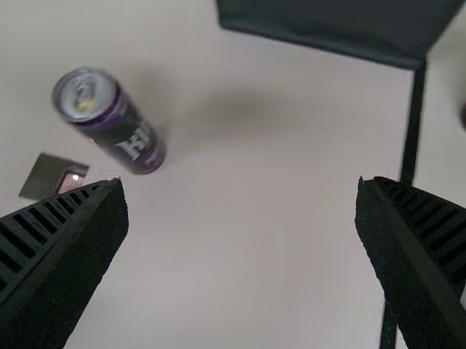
Measured point to point, the black strip at [388, 341] and the can at [90, 99] are 38 centimeters apart.
When the black strip at [388, 341] and the can at [90, 99] are compared by distance to the camera, the closer is the can.
The span of the can at [90, 99] from edge to edge is 5 centimeters.
